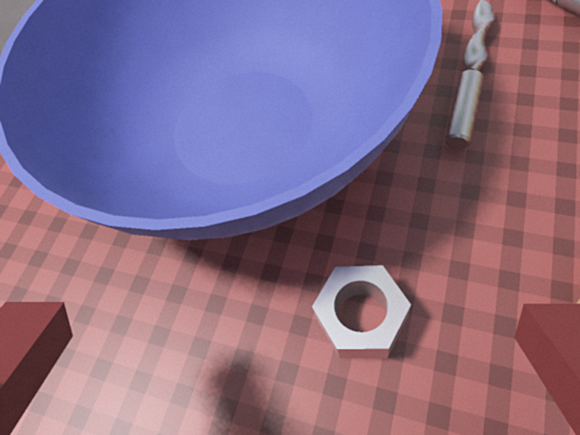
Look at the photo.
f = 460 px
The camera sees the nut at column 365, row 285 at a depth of 147 millimeters.
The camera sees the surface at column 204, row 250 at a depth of 173 millimeters.
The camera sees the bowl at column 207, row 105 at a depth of 202 millimeters.
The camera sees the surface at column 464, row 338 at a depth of 143 millimeters.
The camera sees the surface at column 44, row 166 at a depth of 149 millimeters.
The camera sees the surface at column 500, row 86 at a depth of 188 millimeters.
